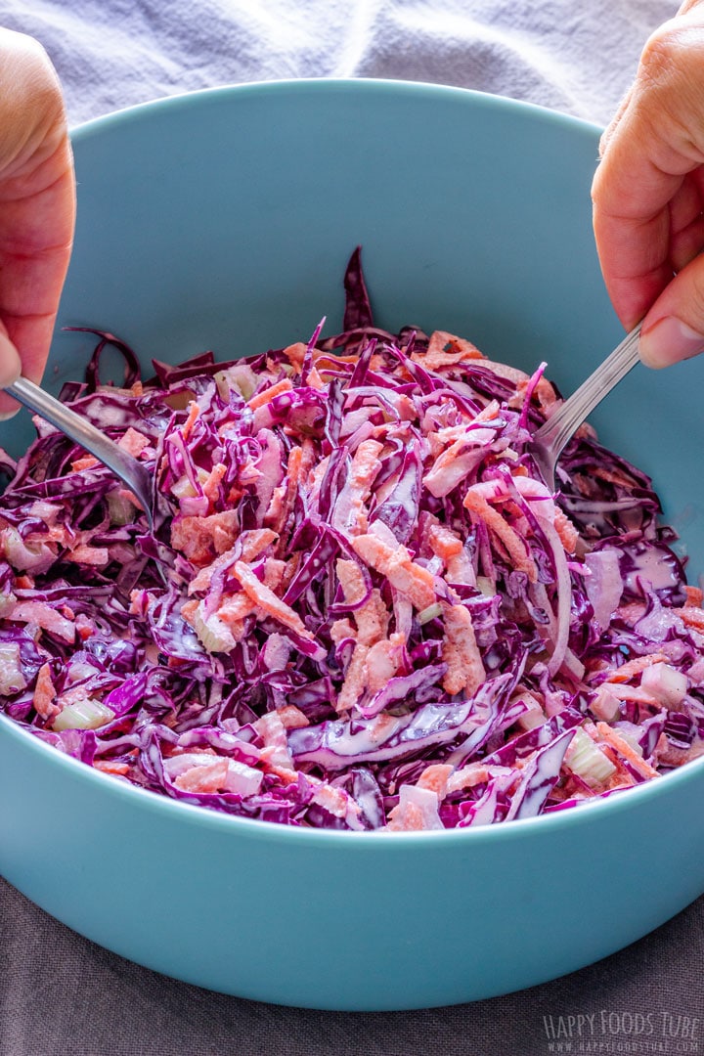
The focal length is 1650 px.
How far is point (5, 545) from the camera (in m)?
0.567
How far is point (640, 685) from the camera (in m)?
0.552
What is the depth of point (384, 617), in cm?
53.5
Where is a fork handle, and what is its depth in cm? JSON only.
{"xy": [85, 437], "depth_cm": 55.7}
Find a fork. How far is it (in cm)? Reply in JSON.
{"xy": [581, 406], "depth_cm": 57.9}
